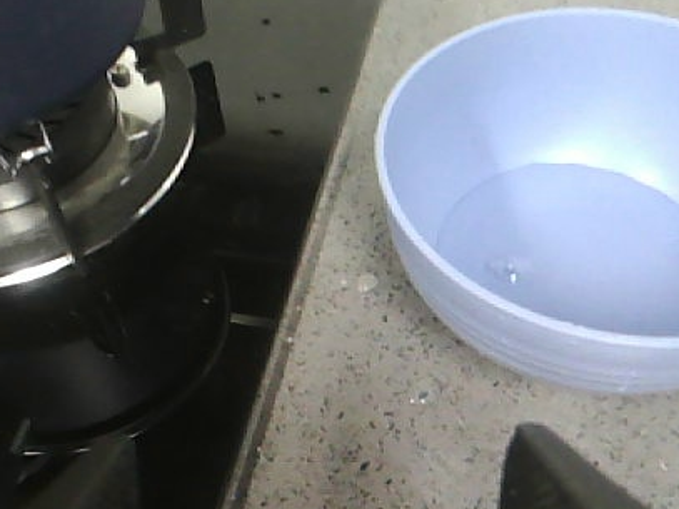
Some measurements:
What depth would a depth sensor at the camera report for the light-blue bowl at <621, 202> (cm)?
Answer:
32.7
i need the depth for the spot at pixel <366, 374>
Use cm.
Answer:
29.3
what is distance of the spot at pixel <232, 307> to the camera
Use cm.
Answer:
30.6
the spot at pixel <544, 62> vs the spot at pixel <336, 488>, which is further away
Answer:
spot at pixel <544, 62>
I'd like to know which is nearer the camera: the spot at pixel <329, 224> or the spot at pixel <271, 379>.
Answer:
spot at pixel <271, 379>
